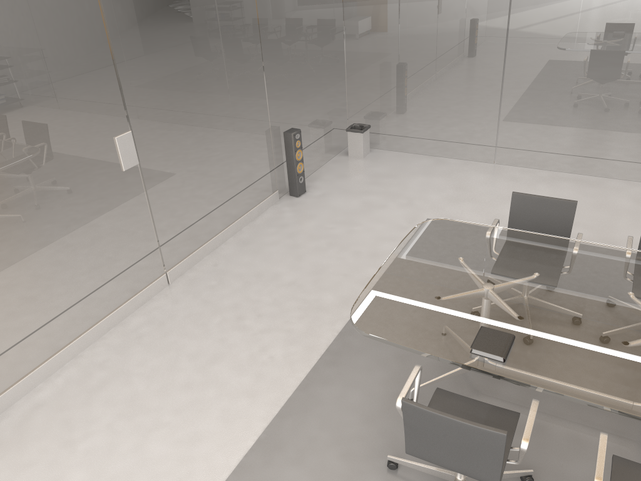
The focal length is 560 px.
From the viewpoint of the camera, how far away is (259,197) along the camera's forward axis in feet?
18.2

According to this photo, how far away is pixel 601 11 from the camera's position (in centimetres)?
517

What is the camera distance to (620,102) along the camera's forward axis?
17.8 ft

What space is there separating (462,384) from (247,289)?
6.13 ft

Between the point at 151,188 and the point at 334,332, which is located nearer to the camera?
the point at 334,332

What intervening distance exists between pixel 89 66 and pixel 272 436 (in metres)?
2.55

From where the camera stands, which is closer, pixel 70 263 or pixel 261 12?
pixel 70 263

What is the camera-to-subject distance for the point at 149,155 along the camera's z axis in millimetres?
4134

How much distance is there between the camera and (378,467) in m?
2.92

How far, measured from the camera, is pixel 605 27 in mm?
5206

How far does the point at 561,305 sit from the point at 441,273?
65 cm

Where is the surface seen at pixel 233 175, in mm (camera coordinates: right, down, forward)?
(-795, -594, 5092)

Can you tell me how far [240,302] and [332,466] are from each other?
1.69 meters

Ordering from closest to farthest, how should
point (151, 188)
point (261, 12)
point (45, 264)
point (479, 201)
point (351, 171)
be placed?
1. point (45, 264)
2. point (151, 188)
3. point (261, 12)
4. point (479, 201)
5. point (351, 171)

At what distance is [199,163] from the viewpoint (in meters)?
4.64

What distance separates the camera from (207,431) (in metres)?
3.21

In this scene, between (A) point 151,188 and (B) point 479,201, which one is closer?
(A) point 151,188

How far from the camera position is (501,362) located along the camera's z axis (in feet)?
8.29

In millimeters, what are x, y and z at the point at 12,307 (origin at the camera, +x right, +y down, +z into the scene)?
(-1875, 406, 3383)

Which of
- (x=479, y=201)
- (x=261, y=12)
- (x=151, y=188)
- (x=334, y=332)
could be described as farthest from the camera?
(x=479, y=201)

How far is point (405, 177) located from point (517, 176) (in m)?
1.20

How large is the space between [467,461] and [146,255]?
2911 millimetres

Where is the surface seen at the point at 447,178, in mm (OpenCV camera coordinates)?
(1388, -682, 6079)
